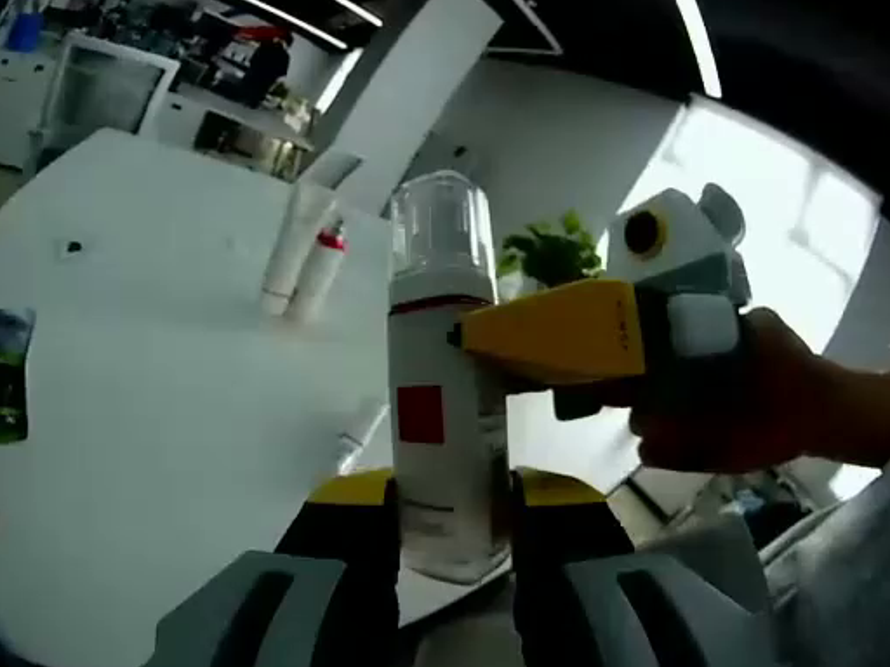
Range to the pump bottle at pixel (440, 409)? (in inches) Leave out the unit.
3.4
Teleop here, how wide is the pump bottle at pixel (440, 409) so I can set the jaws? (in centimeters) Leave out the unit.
2.7
